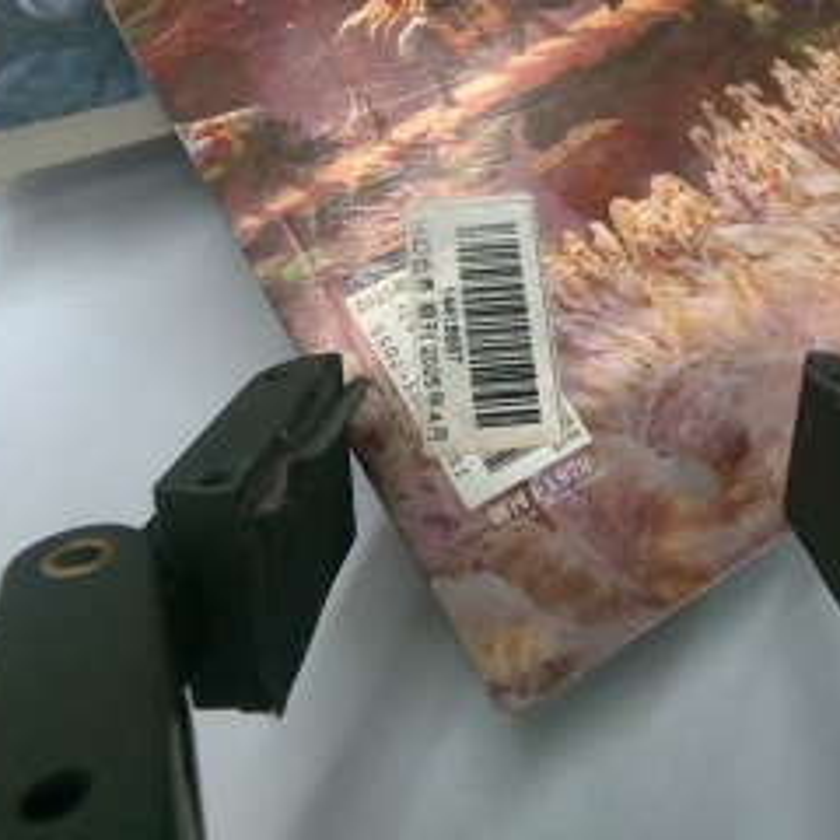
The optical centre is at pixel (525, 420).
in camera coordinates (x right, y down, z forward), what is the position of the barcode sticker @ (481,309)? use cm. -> (-0.6, -1.5, 10.4)
